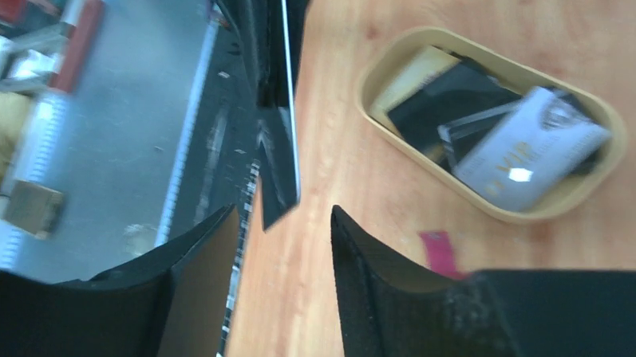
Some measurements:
- what's the side-to-side gap from the fingers to the tan tray at column 517, row 75
In millimeters, please. Format: JSON Positive means left.
- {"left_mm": -179}
- Is the tan tray at column 517, row 75 beyond where the jaws end up after a 260 mm advance along their pointing direction? Format: JSON
- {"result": false}
